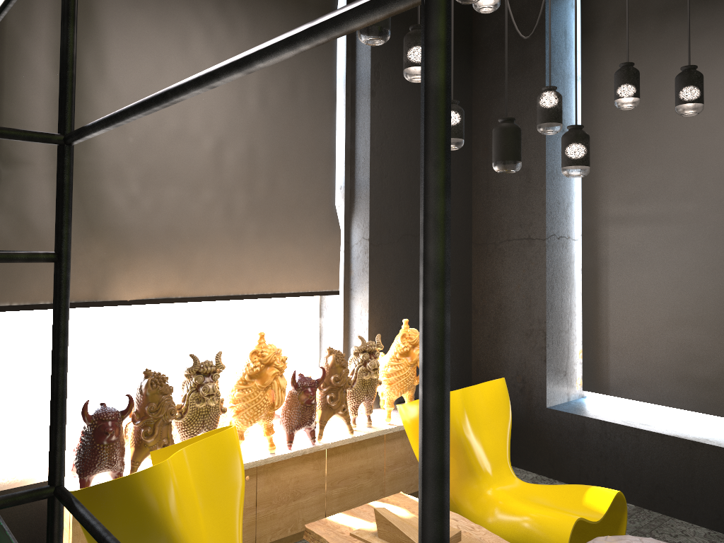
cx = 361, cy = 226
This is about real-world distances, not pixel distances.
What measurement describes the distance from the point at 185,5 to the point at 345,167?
4.92 feet

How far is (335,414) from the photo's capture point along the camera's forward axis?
360cm

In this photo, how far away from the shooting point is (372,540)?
2797 millimetres

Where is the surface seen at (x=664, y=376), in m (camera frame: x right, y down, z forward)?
(2.08, 1.03, 4.28)

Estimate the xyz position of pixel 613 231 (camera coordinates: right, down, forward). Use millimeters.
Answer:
(1849, 40, 4599)

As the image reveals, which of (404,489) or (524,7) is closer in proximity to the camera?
(404,489)

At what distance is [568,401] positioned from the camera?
15.3ft

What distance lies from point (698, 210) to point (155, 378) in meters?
3.52

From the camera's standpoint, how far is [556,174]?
4.64 m

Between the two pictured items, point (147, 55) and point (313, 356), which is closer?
point (147, 55)

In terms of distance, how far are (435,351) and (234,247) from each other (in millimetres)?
3742

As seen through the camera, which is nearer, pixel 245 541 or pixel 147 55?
pixel 245 541

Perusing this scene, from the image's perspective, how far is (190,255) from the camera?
3.69 metres

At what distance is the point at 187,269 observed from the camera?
12.1 feet

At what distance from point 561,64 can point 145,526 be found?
412 centimetres

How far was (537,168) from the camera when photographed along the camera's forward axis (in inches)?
181

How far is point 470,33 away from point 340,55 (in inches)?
48.0

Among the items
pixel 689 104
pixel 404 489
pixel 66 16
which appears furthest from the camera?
pixel 689 104

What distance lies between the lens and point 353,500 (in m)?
3.68

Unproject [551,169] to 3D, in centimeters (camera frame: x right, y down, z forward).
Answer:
(140, -42, 461)

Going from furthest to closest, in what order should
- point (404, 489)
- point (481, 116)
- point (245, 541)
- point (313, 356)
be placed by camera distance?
point (481, 116)
point (313, 356)
point (404, 489)
point (245, 541)

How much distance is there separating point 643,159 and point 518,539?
2.78 m

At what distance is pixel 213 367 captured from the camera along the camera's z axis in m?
3.06
